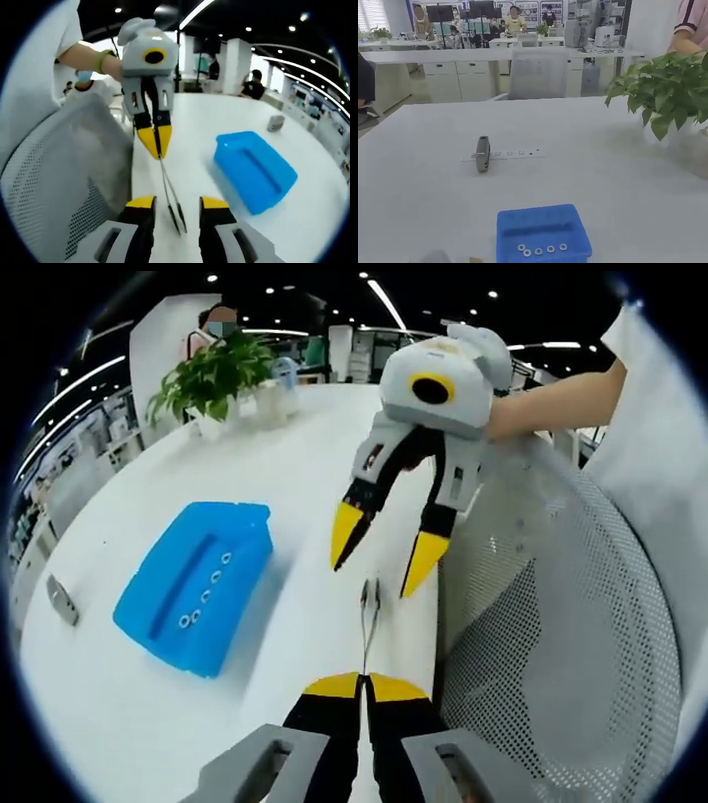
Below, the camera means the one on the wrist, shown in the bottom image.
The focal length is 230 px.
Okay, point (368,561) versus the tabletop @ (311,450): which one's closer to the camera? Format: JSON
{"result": "point (368,561)"}
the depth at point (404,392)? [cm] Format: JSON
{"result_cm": 11.5}
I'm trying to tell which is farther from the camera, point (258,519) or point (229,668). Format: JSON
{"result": "point (258,519)"}
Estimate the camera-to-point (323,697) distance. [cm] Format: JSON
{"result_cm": 8.0}
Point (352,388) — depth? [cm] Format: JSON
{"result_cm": 110.6}
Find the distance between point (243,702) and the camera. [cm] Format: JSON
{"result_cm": 14.0}
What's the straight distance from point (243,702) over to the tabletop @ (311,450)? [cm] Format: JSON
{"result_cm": 44.5}
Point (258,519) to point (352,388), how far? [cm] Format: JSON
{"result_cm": 131.3}
